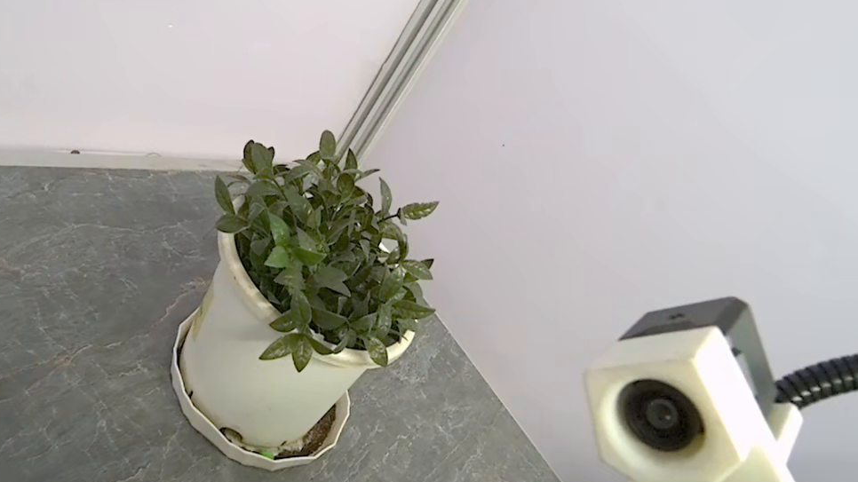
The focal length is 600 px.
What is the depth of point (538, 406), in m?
0.740
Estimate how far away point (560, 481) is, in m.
0.697
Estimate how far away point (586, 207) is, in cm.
70.9
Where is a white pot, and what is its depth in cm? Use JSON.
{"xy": [258, 398], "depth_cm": 44.6}
